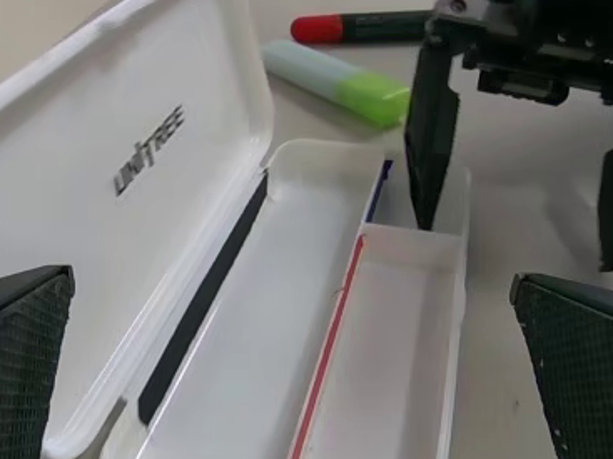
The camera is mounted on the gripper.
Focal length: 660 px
(1) Depth reading at the spot at (259, 216)? Measure in centimeters.
Solution: 27.1 cm.
(2) Please compare the spot at (276, 134) and the spot at (154, 94) and say which is nearer to the camera.
Solution: The spot at (154, 94).
(3) Okay, the spot at (346, 439) versus the spot at (141, 202): which one's closer to the camera?
Solution: The spot at (346, 439).
